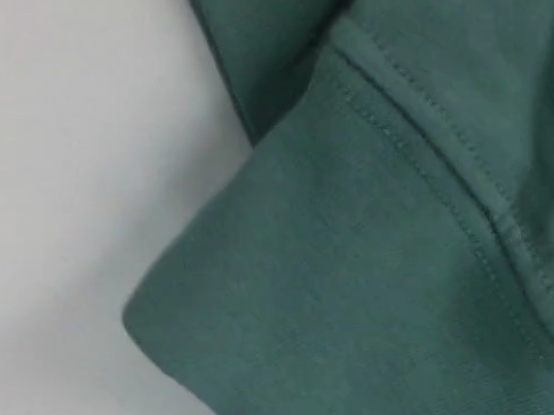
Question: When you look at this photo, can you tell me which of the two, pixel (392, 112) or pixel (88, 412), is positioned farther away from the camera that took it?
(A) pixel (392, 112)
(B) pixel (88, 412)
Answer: (B)

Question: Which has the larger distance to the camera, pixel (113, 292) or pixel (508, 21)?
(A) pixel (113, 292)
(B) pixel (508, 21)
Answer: (A)

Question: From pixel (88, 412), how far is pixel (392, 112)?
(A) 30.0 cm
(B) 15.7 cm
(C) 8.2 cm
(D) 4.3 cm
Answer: (C)

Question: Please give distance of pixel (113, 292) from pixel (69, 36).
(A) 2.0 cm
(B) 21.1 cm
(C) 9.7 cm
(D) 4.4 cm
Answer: (D)

